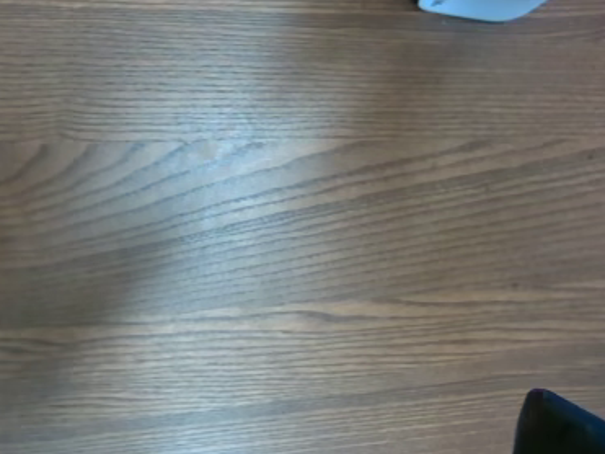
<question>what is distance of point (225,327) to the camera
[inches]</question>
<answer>14.8</answer>
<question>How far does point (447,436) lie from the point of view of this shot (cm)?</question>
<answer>44.6</answer>
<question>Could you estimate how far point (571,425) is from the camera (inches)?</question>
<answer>3.1</answer>
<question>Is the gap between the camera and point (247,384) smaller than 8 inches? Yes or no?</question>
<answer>no</answer>
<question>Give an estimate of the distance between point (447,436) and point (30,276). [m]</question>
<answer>0.346</answer>
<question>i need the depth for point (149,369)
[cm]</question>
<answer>35.9</answer>
